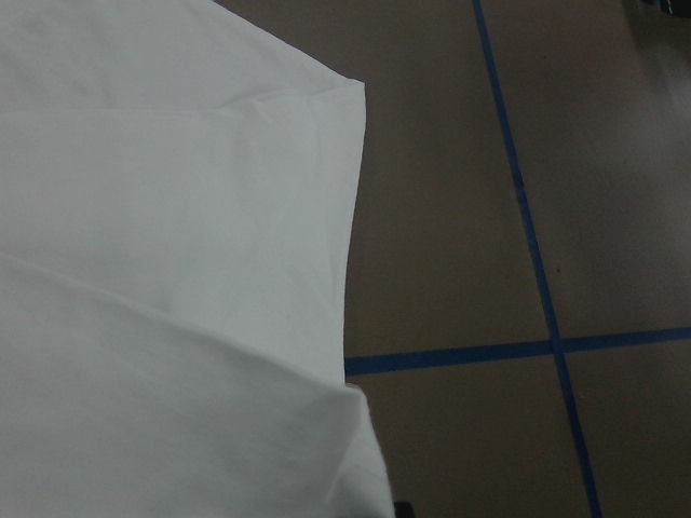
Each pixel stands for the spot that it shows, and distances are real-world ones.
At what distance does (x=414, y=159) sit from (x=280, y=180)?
10.7cm

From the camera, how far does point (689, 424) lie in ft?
1.317

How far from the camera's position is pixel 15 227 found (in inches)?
8.60

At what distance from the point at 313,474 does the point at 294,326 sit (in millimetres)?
74

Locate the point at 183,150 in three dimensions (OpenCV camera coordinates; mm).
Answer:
(-87, -59, 267)

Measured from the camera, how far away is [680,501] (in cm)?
36.8

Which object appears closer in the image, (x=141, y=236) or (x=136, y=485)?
(x=136, y=485)

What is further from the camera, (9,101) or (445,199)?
(445,199)

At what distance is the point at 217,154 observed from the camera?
27.6 centimetres

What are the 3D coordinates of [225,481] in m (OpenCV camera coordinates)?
(-0.054, 0.099, 0.226)

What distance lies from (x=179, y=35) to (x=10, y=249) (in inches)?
6.06

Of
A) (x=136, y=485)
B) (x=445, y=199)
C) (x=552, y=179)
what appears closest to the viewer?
(x=136, y=485)

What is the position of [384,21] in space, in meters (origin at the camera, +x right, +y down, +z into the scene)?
(0.029, -0.182, 0.379)

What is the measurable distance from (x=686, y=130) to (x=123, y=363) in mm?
625

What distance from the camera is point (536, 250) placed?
379 mm

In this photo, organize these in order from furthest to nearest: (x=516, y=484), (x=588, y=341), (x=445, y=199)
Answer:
(x=588, y=341), (x=445, y=199), (x=516, y=484)

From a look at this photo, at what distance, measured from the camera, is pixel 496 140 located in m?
0.398

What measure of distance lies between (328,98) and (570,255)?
8.87 inches

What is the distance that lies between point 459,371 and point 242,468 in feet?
0.474

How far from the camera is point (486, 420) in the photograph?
0.308 m

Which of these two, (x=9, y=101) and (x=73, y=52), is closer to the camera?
(x=9, y=101)

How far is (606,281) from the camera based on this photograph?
1.341 feet

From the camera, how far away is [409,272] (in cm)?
31.6
